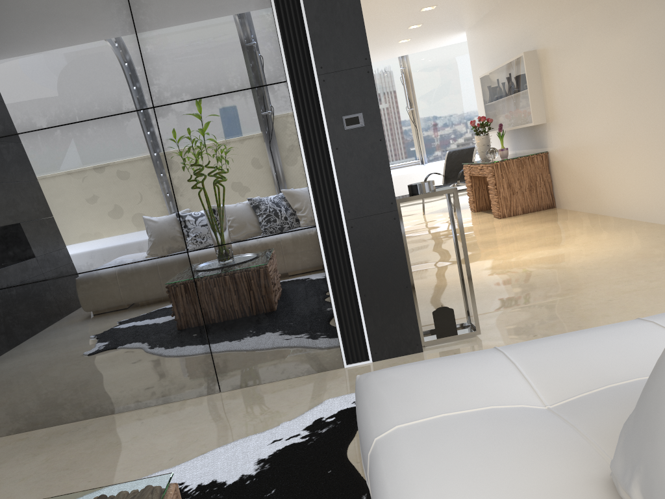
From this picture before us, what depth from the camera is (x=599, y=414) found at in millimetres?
1270

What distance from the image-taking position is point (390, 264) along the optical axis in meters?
3.17

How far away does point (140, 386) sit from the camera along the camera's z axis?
3204mm

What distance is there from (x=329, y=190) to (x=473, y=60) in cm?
771

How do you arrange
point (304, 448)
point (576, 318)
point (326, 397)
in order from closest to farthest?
1. point (304, 448)
2. point (326, 397)
3. point (576, 318)

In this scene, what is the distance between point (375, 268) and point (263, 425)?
103 cm

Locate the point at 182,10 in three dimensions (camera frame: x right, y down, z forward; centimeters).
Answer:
(-76, -122, 294)

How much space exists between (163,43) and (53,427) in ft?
7.14

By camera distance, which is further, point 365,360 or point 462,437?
point 365,360

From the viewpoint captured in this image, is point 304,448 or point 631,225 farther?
point 631,225

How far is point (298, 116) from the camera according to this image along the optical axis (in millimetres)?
3044

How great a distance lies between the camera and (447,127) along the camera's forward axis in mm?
12751

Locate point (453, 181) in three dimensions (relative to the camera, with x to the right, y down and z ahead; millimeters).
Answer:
(2080, -1165, 9889)

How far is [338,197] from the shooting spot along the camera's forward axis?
3106 millimetres

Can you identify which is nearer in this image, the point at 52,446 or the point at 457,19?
the point at 52,446

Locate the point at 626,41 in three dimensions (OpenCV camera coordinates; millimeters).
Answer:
(2716, -1923, 5322)

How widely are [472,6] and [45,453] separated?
7.66 metres

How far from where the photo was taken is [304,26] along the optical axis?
2.98 m

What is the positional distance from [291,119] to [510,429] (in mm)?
2165

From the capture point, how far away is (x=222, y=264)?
123 inches

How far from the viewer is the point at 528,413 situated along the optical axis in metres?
1.35

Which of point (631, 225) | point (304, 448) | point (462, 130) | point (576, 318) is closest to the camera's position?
point (304, 448)

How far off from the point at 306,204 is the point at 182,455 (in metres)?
1.38
